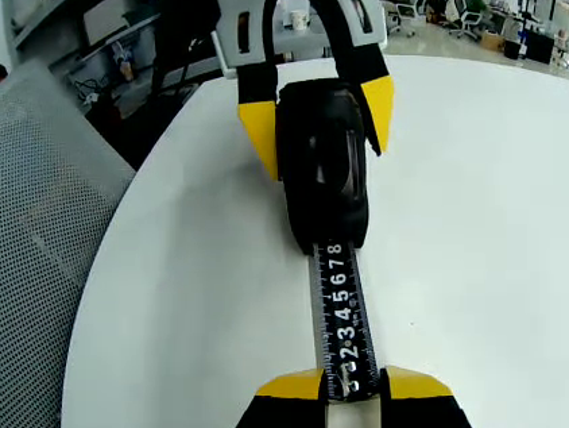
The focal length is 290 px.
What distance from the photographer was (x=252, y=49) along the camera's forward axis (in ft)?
0.46

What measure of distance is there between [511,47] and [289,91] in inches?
179.99

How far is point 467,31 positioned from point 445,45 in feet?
2.90

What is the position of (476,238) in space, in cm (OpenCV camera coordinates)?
(12.2, 1.4, 15.3)

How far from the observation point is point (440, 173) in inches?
7.89

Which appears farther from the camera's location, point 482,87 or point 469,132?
point 482,87

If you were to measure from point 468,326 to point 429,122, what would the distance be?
216 millimetres

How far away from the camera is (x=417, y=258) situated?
0.15 metres

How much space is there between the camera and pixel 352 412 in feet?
0.34

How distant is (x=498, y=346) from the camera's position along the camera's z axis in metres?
0.10

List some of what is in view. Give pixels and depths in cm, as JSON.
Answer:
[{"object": "blade", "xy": [337, 301], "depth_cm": 13.5}]

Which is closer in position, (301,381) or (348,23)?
(301,381)

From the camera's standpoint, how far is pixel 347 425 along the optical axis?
0.10m

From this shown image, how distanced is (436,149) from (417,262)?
0.413 ft

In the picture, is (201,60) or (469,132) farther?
(201,60)

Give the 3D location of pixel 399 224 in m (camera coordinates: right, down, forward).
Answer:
(0.074, 0.006, 0.173)

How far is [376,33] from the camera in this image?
0.14 metres

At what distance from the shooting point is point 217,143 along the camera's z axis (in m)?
0.29
